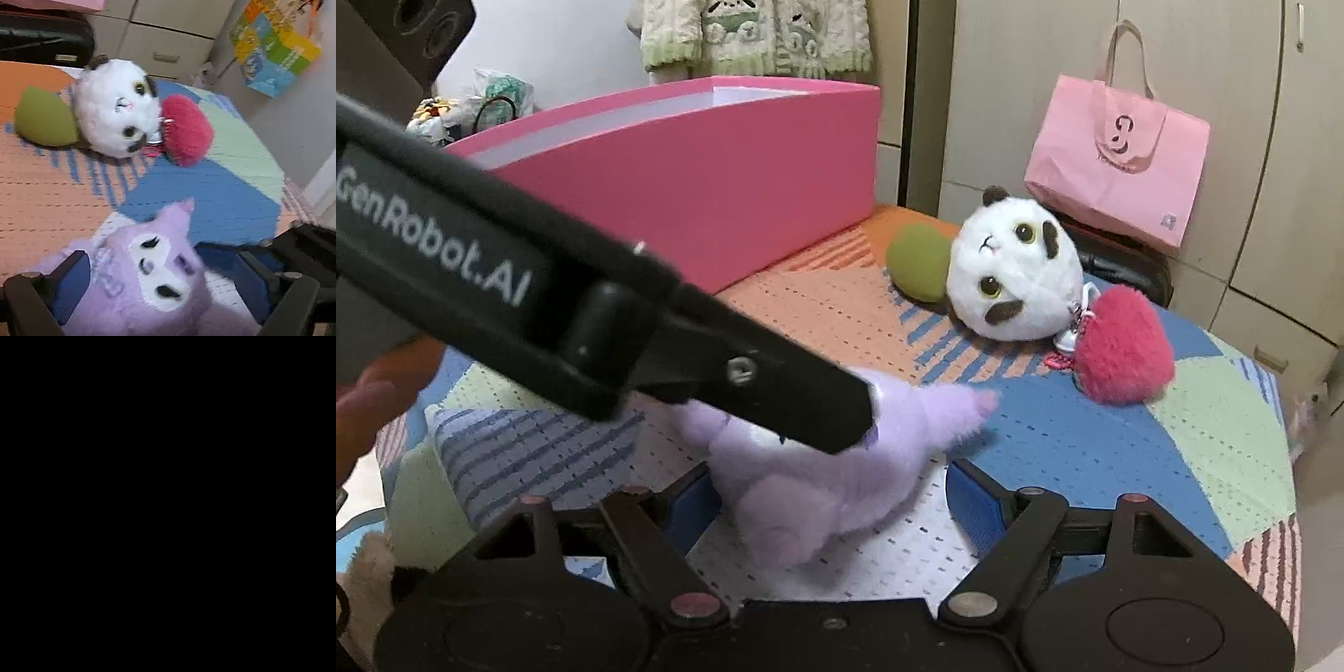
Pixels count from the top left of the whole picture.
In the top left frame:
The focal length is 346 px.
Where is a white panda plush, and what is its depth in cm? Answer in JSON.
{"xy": [115, 110], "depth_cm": 24.1}
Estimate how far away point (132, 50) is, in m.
1.113
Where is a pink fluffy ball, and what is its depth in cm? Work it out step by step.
Position in the image: (186, 131)
Endpoints: (184, 166), (189, 98)
Size in the image = √((189 − 184)² + (166 − 98)²) = 68 px
True size ≈ 6.3 cm
Depth = focal length × true size ÷ size in the image = 346 × 6.3 ÷ 68 = 32.1 cm
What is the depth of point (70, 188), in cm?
24.5
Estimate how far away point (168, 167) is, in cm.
30.0
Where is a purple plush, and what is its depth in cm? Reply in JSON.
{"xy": [150, 290], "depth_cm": 15.5}
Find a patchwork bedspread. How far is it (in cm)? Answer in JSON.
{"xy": [6, 192], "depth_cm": 21.9}
